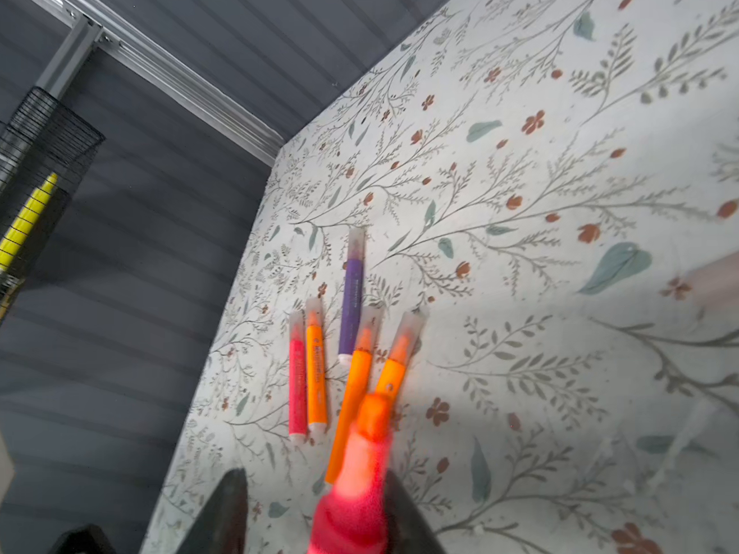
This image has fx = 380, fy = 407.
[INFO] distance the spot at pixel (526, 160) to the spot at pixel (532, 142) (centimeters): 1.3
[INFO] d(the spot at pixel (402, 523), the spot at pixel (703, 495)) (centimeters): 14.4
[INFO] camera depth of the spot at pixel (703, 495) (centimeters): 15.8
[INFO] depth reading for the spot at pixel (100, 167) (centimeters): 55.7
[INFO] range to the spot at pixel (443, 402) (centimeters): 24.6
[INFO] the spot at pixel (421, 399) observed depth (centimeters): 25.9
[INFO] range the spot at pixel (421, 399) to the spot at pixel (100, 167) (centimeters): 60.9
[INFO] estimated depth of the spot at pixel (402, 523) (centimeters): 7.5
